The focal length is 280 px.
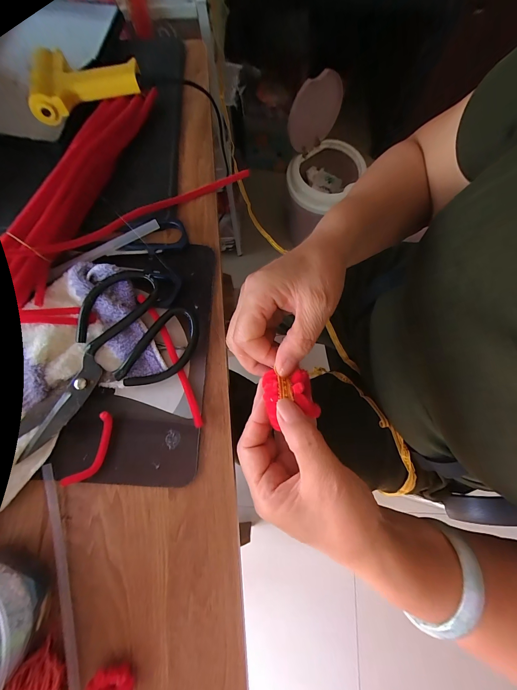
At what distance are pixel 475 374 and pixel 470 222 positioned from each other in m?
0.12

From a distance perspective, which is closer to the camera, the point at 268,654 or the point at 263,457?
the point at 263,457

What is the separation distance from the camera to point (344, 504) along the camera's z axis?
166 millimetres

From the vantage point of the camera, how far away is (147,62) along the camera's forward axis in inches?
15.18

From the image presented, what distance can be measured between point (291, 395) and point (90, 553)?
9.21 inches

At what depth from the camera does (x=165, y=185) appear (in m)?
0.34

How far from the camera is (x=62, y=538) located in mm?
249

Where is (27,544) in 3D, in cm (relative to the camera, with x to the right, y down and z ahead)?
(-20.6, 17.8, 25.0)

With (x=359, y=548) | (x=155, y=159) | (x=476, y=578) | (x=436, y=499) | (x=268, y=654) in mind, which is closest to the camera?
(x=359, y=548)

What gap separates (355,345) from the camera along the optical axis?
44.4 cm

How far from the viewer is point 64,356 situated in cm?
26.0

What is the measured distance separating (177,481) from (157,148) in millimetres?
368

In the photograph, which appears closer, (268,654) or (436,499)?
(436,499)

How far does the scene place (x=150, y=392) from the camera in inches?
10.79

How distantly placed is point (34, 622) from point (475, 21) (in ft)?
4.57

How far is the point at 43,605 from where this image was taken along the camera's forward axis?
228mm

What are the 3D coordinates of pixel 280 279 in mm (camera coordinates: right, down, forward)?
(15, -45, 189)

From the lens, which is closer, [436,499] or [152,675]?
[152,675]

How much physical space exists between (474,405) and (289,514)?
170 mm

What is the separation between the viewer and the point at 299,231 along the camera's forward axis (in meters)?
1.08

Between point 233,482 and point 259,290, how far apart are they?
0.594 feet

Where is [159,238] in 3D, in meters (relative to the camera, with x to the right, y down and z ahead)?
(-0.112, -0.120, 0.315)

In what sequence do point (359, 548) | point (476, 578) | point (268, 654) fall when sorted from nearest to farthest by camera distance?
point (359, 548), point (476, 578), point (268, 654)
